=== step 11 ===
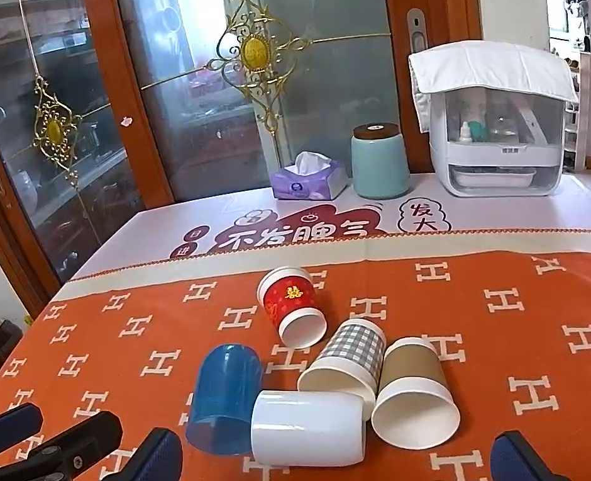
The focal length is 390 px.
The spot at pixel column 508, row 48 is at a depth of 0.587 m.
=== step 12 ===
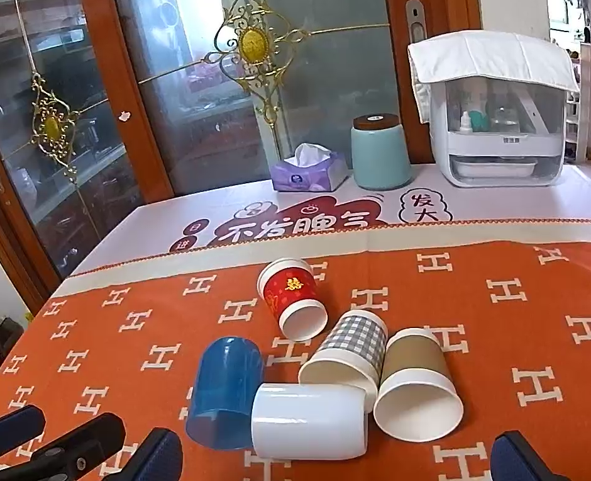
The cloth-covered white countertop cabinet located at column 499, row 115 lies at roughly 0.638 m from the camera.
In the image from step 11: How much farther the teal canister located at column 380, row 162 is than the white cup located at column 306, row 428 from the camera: 0.448 m.
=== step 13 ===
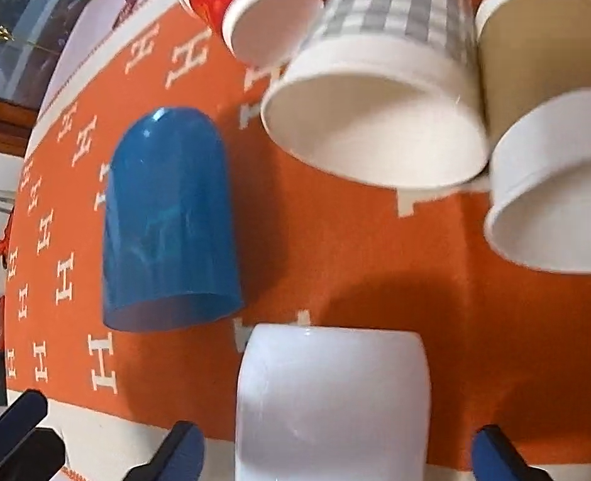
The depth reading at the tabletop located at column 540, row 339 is 0.112 m.
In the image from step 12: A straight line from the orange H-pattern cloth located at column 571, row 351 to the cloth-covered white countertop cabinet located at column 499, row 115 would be 0.484 m long.
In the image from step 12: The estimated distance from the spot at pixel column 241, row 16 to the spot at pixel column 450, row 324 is 0.799 m.
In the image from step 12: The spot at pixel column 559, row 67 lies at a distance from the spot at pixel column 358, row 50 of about 0.435 m.
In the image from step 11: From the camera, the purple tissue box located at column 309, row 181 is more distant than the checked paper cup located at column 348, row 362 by 0.490 m.
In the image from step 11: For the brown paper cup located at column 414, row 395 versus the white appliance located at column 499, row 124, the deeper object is the white appliance.
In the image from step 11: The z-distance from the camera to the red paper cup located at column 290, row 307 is 0.427 m.
